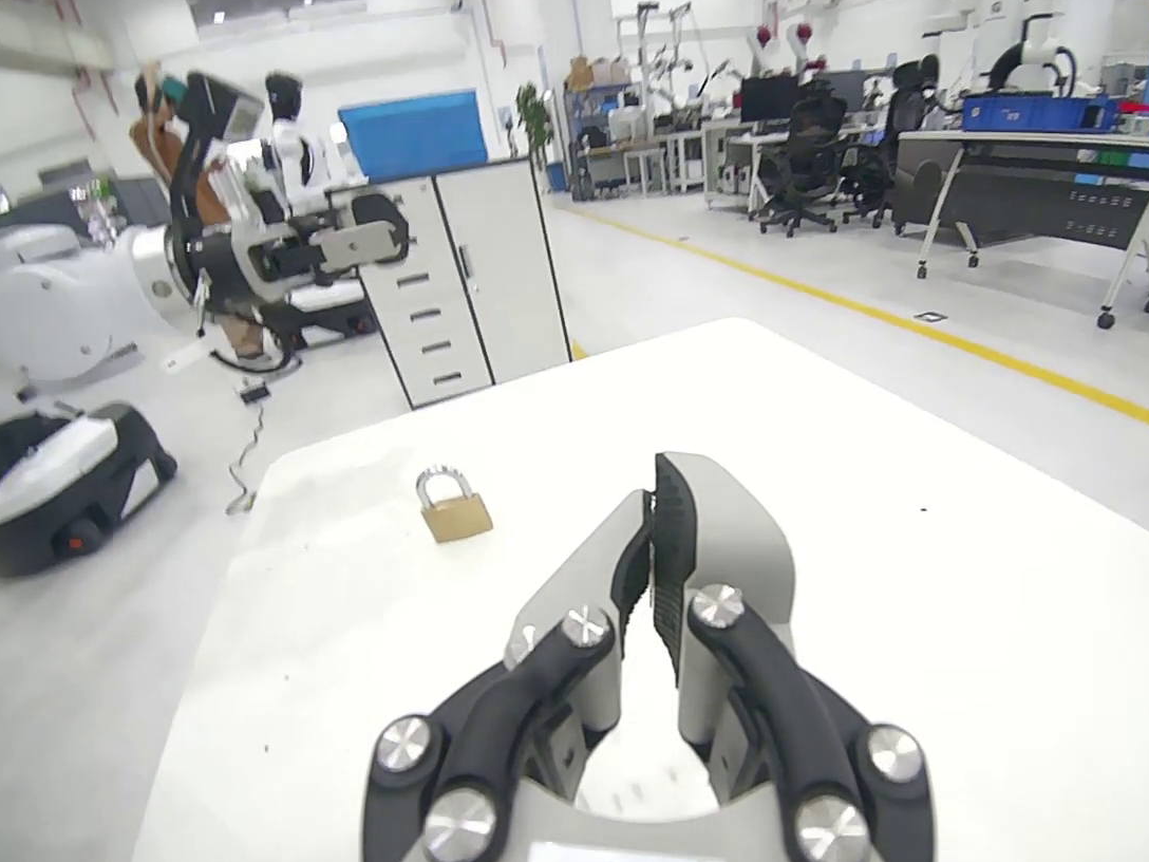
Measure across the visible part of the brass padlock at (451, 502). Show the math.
True size ≈ 4.2 cm
Edges: (422, 515), (474, 492)
Size in pixels = sqrt((474 - 422)^2 + (515 - 492)^2) = 57 px
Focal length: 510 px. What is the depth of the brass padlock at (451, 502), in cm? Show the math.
Distance = focal length * true size / size in pixels = 510 * 4.2 / 57 = 37.6 cm
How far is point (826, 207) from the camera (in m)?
4.16
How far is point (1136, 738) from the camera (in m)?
0.20
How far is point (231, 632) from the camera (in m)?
0.35
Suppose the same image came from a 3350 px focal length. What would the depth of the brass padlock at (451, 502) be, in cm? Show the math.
Distance = focal length * true size / size in pixels = 3350 * 4.2 / 57 = 246.8 cm
